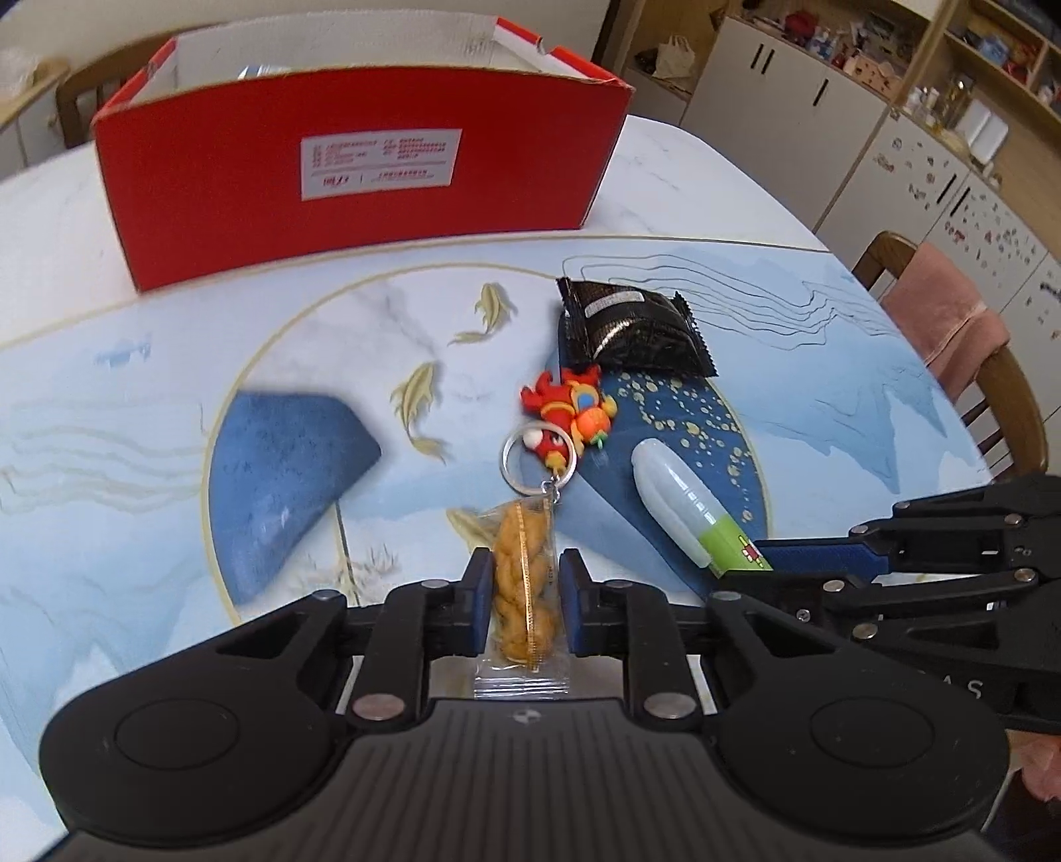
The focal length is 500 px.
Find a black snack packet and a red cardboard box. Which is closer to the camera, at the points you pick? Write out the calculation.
Black snack packet: pixel (613, 324), depth ≈ 22.0 cm
Red cardboard box: pixel (406, 124), depth ≈ 19.6 cm
Comparison: 19.6 < 22.0
Closer: red cardboard box
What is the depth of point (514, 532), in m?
0.153
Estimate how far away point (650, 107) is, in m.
2.290
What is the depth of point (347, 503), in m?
0.173
